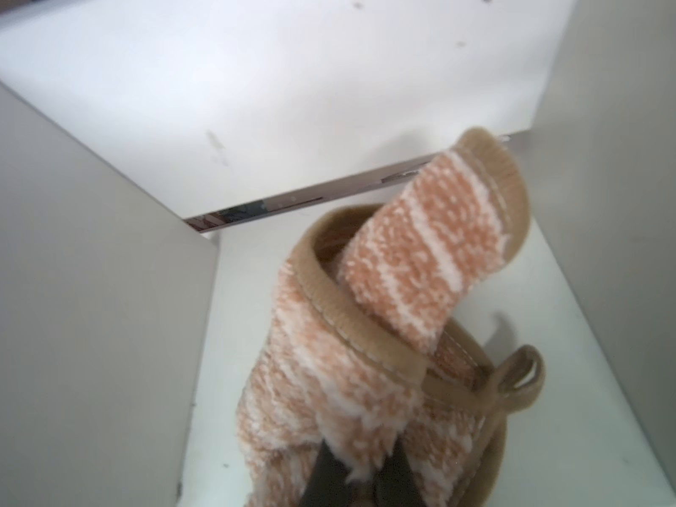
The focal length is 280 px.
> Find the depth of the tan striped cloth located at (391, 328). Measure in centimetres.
Somewhere near 7.2 centimetres.
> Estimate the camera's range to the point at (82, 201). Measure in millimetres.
108 millimetres.
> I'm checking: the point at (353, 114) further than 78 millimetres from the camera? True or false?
True
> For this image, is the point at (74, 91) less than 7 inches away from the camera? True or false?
True
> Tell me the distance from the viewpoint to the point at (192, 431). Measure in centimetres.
Roughly 13.2 centimetres from the viewpoint.
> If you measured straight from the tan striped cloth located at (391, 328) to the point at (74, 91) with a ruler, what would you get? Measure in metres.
approx 0.120 metres
